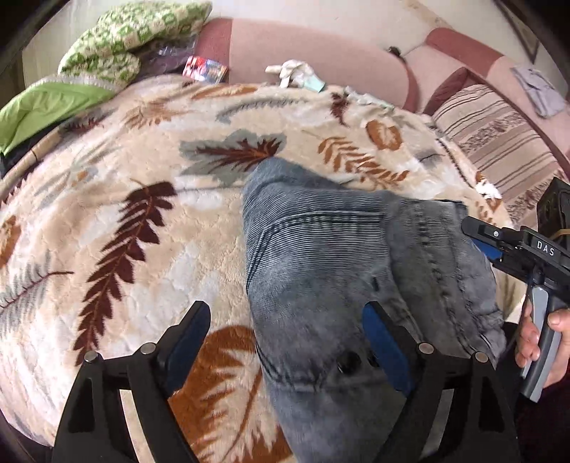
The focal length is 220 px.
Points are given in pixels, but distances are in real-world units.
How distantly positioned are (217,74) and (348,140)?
401 millimetres

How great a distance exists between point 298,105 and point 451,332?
457mm

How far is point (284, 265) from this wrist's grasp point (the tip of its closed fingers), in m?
0.023

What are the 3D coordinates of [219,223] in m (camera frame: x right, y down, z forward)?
(-0.059, -0.019, 0.193)

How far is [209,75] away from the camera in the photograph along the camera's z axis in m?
0.423

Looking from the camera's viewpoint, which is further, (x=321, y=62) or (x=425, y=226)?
(x=321, y=62)

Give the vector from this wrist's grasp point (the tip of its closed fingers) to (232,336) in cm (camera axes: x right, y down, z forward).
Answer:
(-3.6, 3.0, 1.1)

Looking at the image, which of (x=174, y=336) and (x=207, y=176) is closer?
(x=174, y=336)

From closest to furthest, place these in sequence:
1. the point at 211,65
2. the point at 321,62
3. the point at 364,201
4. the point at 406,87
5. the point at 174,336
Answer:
the point at 174,336 < the point at 364,201 < the point at 211,65 < the point at 321,62 < the point at 406,87

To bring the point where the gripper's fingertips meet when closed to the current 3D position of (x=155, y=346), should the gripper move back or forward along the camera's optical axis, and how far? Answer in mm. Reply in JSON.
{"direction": "back", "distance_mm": 63}

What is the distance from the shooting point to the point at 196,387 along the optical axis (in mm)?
117

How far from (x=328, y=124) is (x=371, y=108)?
25.9 centimetres

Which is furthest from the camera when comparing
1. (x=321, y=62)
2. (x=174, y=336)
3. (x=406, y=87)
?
(x=406, y=87)

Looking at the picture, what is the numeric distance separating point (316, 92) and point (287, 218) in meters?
0.513

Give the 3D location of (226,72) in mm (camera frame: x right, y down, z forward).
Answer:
(-154, -463, 435)

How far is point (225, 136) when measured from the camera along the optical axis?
28.0cm

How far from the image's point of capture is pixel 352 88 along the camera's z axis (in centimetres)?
54.0

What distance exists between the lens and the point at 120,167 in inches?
8.27

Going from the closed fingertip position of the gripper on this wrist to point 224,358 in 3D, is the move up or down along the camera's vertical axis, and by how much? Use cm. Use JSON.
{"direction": "down", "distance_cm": 4.4}

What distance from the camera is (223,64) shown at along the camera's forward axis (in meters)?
0.419

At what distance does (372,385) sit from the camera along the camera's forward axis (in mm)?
99

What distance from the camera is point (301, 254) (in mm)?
133

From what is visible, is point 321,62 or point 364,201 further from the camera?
point 321,62

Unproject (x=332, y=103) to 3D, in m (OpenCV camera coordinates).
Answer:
(0.117, -0.342, 0.436)

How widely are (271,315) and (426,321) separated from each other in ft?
0.366

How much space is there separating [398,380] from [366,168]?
0.303 meters

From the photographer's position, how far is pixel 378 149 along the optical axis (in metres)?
0.349
